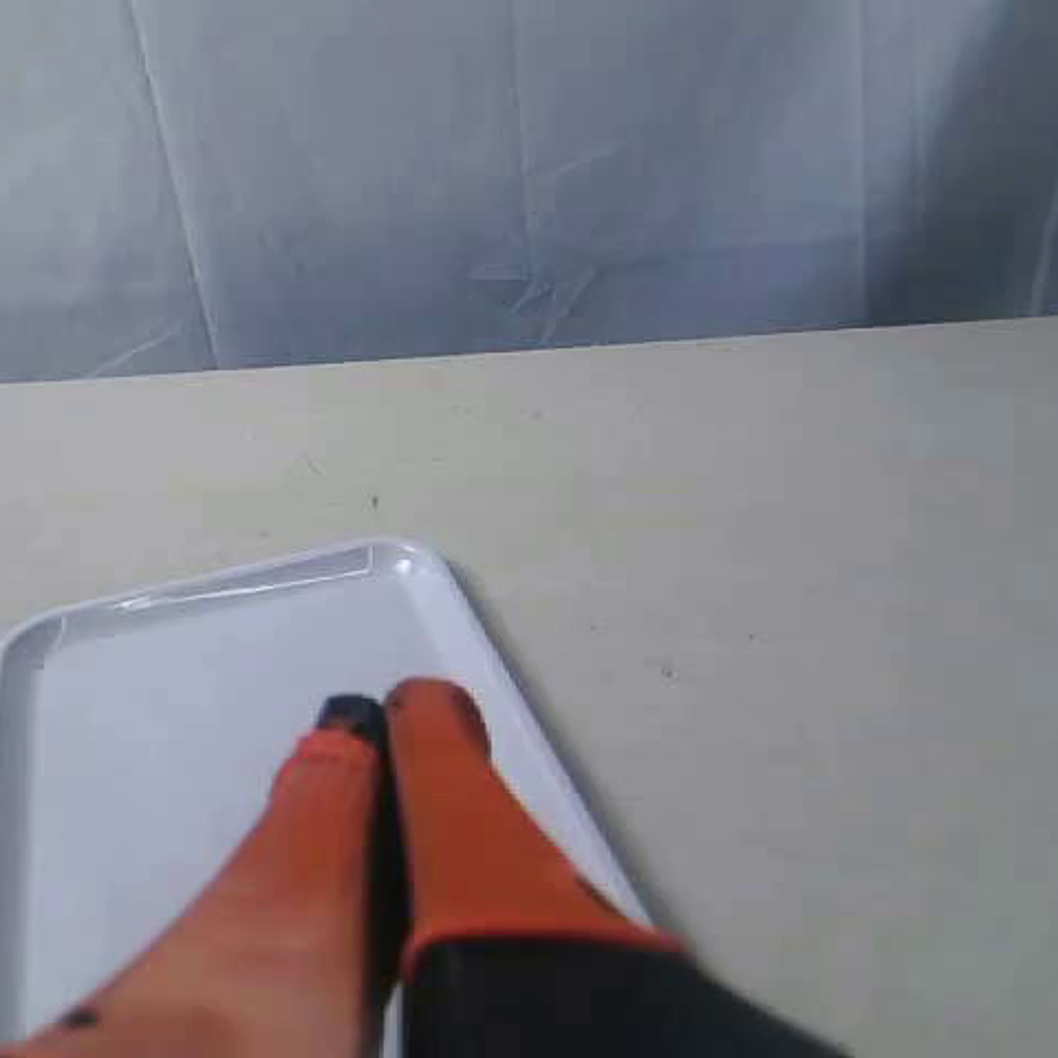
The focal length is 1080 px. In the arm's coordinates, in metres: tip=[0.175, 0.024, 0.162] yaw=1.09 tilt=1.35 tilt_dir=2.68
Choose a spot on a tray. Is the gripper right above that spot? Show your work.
Tray: pixel (146, 710)
Where the gripper would land: below the picture
Offset right in the picture ≈ -0.104 m
Offset up in the picture ≈ 0.230 m
Picture right, in the arm's axes = (cos(yaw), sin(yaw)) = (cos(1.09), sin(1.09)) = (0.462, 0.887)
Picture up, in the arm's axes = (-sin(yaw), cos(yaw)) = (-0.887, 0.462)
Move = offset right × picture right + offset up × picture up = -0.104 × (0.462, 0.887) + 0.230 × (-0.887, 0.462) = (-0.252, 0.014) m
Goal = tip + move = (0.175, 0.024) + (-0.252, 0.014) = (-0.077, 0.038) m
Distance to move = √((-0.252)² + 0.014²) = 0.252 m
Lined up (within 0.02 m)? 0.252 ≥ 0.02, so no
